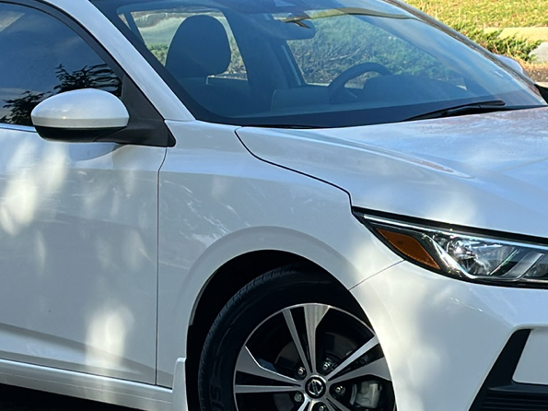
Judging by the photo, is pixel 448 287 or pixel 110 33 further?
pixel 110 33

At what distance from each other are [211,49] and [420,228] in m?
1.28

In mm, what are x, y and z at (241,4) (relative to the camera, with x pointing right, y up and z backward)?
(-113, 706, -5543)

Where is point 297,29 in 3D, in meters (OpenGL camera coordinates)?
(0.08, 0.61, -5.48)

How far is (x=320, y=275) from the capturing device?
4498 mm

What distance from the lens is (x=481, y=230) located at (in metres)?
4.25

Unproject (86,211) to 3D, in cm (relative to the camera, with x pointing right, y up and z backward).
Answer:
(-60, -2, -506)

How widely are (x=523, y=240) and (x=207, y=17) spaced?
164 cm

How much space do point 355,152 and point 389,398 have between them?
711mm

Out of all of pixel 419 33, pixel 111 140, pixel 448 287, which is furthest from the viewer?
pixel 419 33

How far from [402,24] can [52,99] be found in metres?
1.57

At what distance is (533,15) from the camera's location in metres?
31.6

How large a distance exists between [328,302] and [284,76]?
1.06 meters

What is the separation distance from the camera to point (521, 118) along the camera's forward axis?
5172mm

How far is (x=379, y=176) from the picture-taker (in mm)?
4454

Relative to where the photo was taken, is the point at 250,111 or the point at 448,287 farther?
the point at 250,111

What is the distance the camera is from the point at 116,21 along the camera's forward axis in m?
5.31

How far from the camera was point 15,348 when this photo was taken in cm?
533

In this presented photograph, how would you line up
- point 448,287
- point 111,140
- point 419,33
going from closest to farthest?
point 448,287
point 111,140
point 419,33

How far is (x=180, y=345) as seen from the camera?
4.85 m

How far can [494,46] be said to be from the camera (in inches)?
840

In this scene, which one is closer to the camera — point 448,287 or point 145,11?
point 448,287

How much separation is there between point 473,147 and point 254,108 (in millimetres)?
775
